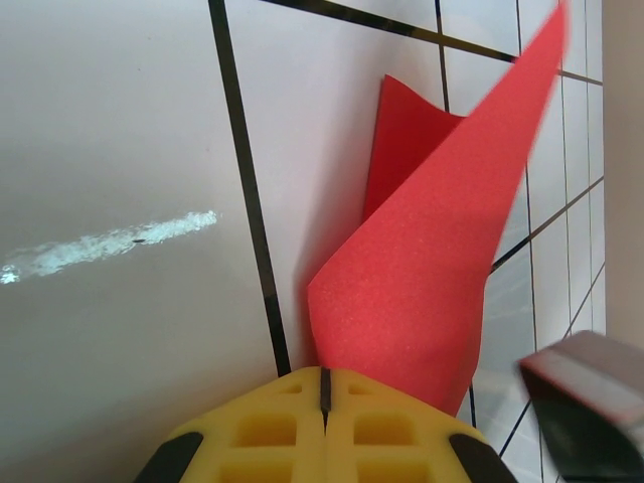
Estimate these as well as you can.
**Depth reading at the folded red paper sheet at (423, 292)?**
It's 106 millimetres away.

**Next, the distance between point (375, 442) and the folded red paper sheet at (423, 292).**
Roughly 44 millimetres.

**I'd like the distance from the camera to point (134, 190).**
It's 67 millimetres away.

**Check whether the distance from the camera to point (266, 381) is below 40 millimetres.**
No

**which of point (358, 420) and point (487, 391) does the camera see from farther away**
I think point (487, 391).

